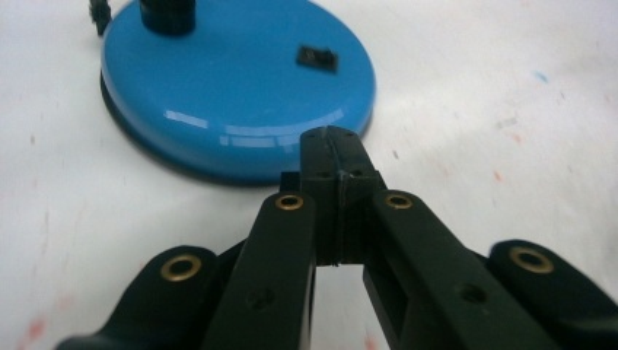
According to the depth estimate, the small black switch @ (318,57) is 16.6 centimetres from the camera.
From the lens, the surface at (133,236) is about 12.2 centimetres away.
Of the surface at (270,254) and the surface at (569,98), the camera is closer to the surface at (270,254).
